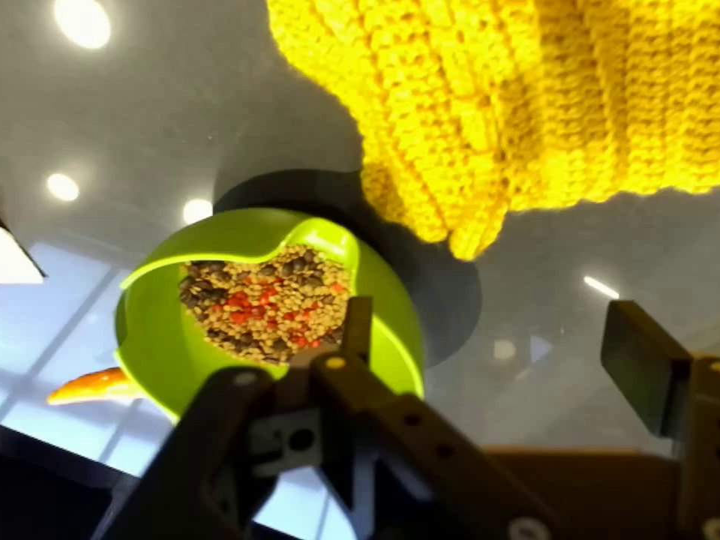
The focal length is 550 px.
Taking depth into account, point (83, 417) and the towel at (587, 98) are 57 centimetres apart.
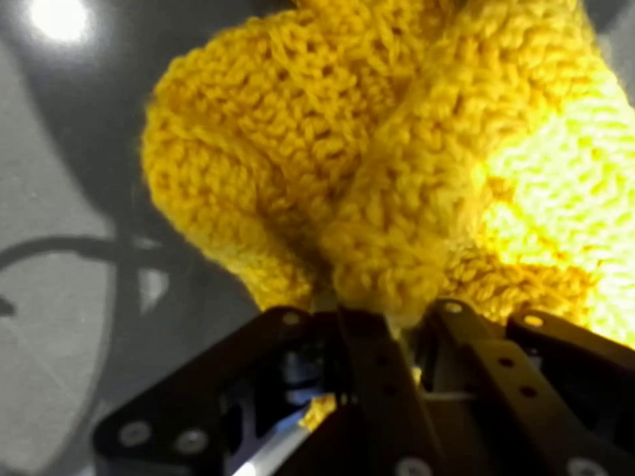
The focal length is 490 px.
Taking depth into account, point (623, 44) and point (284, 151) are 13 centimetres apart.
